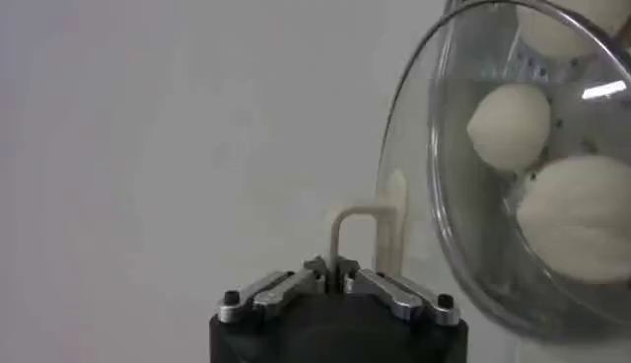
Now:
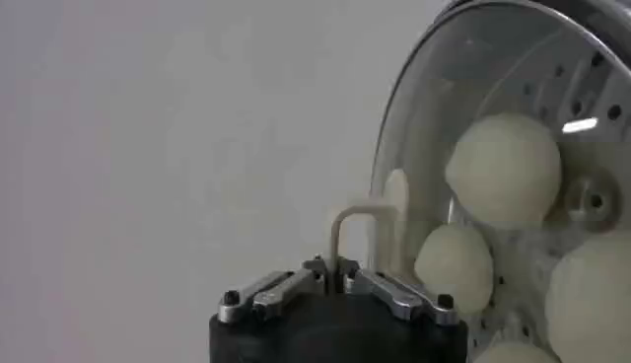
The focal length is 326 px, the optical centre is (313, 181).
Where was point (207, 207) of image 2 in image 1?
[257, 117]
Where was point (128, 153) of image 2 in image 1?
[185, 62]
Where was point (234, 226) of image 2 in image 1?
[282, 137]
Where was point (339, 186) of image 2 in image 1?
[385, 102]
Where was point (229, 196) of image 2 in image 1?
[278, 108]
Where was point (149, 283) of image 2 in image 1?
[202, 187]
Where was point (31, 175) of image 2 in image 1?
[97, 80]
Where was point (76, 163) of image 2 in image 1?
[137, 70]
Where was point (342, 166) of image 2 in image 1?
[389, 81]
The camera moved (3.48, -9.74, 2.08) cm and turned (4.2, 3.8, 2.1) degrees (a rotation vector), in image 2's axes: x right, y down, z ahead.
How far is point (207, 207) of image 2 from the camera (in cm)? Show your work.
In image 1: (257, 117)
Lens distortion: small
With the camera's turn undone = (257, 117) rotated by (-4.2, -3.8, -2.1) degrees = (233, 143)
Parallax in y = 143 − 207 = -64 px
Pixels from centre = 143 − 181 = -38 px
Depth = (focal length × move down − pixels from centre × move ahead) ÷ parallax = (326 × (-9.74) − (-38) × 2.08) ÷ (-64) = (-3175.24 − (-79.04)) ÷ (-64) = -3096.2 ÷ (-64) = 48.4 cm
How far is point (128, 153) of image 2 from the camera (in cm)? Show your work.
In image 1: (185, 62)
Lens distortion: small
With the camera's turn undone = (185, 62) rotated by (-4.2, -3.8, -2.1) degrees = (159, 91)
Parallax in y = 91 − 153 = -62 px
Pixels from centre = 91 − 181 = -90 px
Depth = (focal length × move down − pixels from centre × move ahead) ÷ parallax = (326 × (-9.74) − (-90) × 2.08) ÷ (-62) = (-3175.24 − (-187.2)) ÷ (-62) = -2988.04 ÷ (-62) = 48.2 cm
